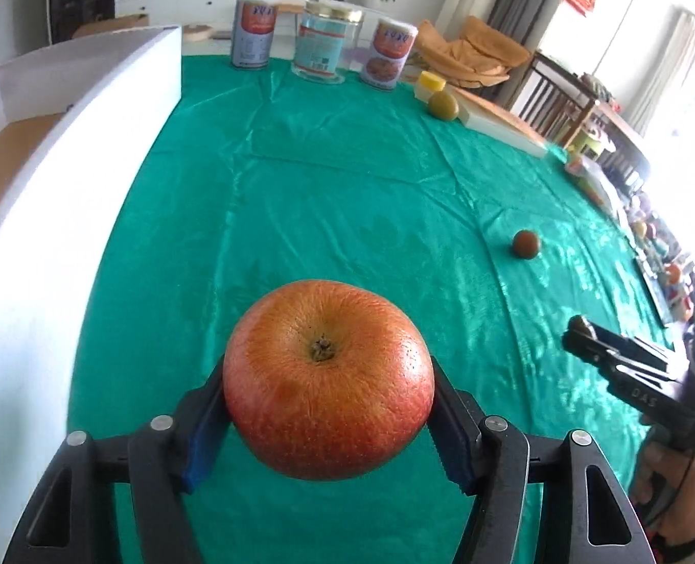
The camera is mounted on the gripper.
Q: Depth reading at pixel (380,401), in centimeters? Return JSON.
A: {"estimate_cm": 7.0}
Q: Depth reading at pixel (466,26), in centimeters? Return JSON.
A: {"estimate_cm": 185.5}
Q: Depth reading at pixel (464,60), in centimeters? Return JSON.
A: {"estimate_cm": 171.0}
Q: Depth reading at pixel (99,430), in centimeters? Return JSON.
A: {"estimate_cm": 12.2}
Q: Depth reading at pixel (247,153), in centimeters? Return JSON.
A: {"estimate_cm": 27.2}
Q: Depth reading at pixel (299,484), in centimeters? Return JSON.
A: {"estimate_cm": 14.5}
Q: How far is pixel (226,295) from me, looking through this camera, in centimeters? Return JSON.
A: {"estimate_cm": 19.3}
Q: If I drew a straight line from pixel (464,60) to pixel (299,484), how long would it be, in centimeters? Return JSON.
A: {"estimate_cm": 244.3}
